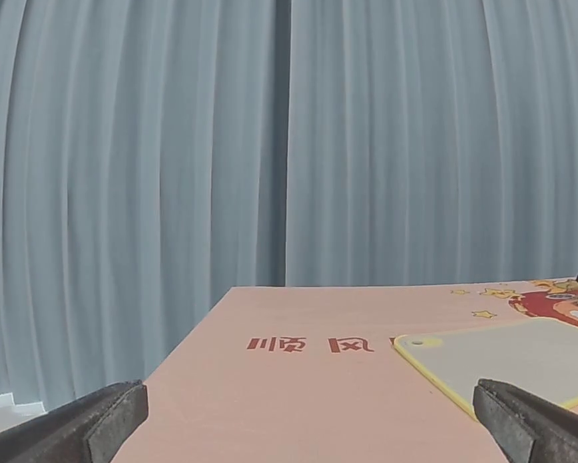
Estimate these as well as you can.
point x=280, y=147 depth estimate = 118.2 cm
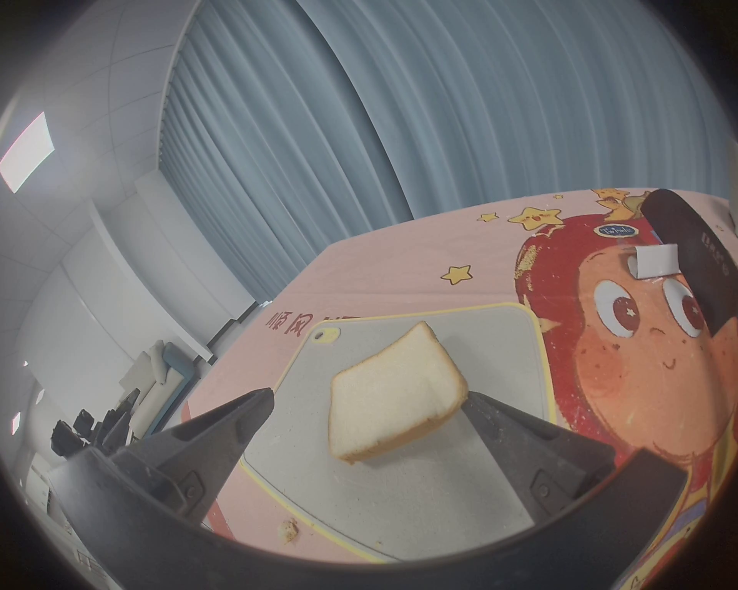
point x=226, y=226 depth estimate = 188.6 cm
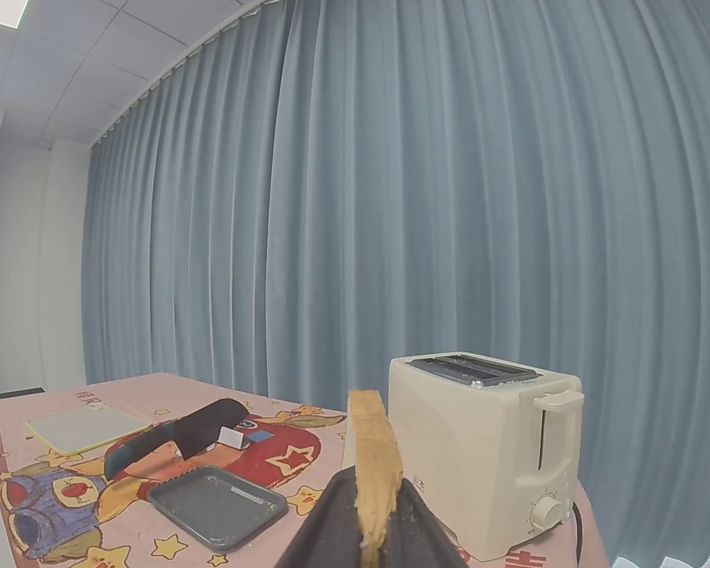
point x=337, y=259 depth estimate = 133.4 cm
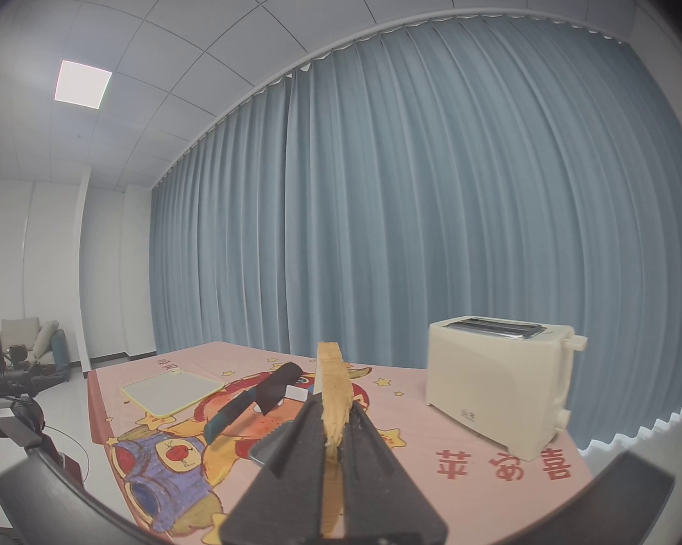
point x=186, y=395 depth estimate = 37.4 cm
